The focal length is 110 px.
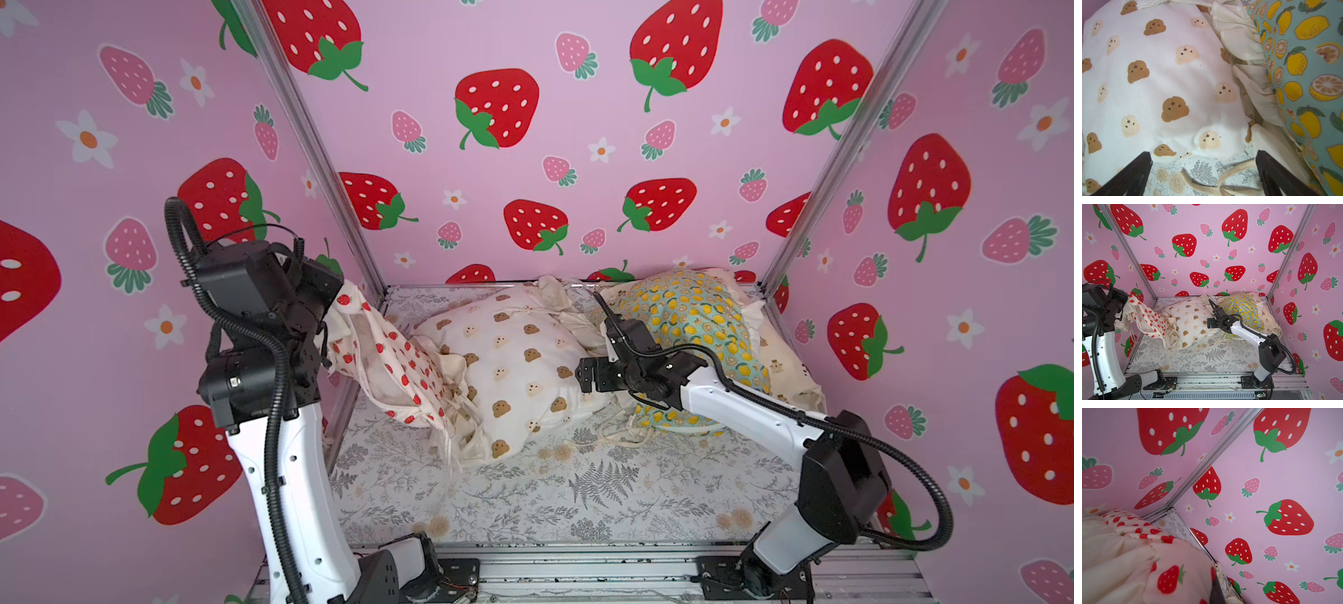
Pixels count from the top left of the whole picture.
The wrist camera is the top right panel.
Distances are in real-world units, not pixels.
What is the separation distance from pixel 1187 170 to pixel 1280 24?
11.51 inches

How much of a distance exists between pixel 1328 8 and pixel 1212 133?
0.171 meters

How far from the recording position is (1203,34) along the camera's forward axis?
7.84 inches

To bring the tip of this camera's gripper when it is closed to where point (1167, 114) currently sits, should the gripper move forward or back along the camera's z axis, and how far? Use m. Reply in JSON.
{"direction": "forward", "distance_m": 0.063}

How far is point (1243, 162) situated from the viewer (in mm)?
223

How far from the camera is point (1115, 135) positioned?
163 mm

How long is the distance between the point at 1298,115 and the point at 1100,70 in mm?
314

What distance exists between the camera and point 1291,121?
0.459ft

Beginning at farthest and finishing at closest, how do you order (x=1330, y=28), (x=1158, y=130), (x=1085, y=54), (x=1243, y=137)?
(x=1085, y=54) → (x=1243, y=137) → (x=1158, y=130) → (x=1330, y=28)

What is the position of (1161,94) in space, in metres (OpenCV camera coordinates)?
(-0.079, -0.005, 0.161)

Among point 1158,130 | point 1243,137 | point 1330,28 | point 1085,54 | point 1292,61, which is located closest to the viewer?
point 1330,28

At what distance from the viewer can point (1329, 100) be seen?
99mm

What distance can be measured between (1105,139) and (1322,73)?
292mm

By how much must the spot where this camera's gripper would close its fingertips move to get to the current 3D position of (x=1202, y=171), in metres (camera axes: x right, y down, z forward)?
(-0.014, 0.095, 0.137)

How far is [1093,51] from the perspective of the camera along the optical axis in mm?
204

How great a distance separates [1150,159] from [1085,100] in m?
0.209

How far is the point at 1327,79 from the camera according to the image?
0.331 feet

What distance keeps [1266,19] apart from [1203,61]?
0.117 m

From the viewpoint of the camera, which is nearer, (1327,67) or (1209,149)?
(1327,67)

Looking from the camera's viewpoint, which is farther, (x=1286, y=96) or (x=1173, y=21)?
(x=1173, y=21)

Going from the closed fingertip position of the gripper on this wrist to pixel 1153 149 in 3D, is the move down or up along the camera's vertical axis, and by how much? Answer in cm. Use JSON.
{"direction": "down", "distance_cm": 2.3}

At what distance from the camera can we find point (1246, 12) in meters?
0.238

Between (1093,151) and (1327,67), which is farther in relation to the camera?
(1093,151)

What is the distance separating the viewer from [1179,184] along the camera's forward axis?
0.772 ft

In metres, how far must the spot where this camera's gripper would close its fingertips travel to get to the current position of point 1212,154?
0.087

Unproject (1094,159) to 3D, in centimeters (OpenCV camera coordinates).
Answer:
(-19.9, 9.7, 16.8)

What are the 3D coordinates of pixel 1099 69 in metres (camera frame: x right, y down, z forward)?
(-0.212, -0.050, 0.187)
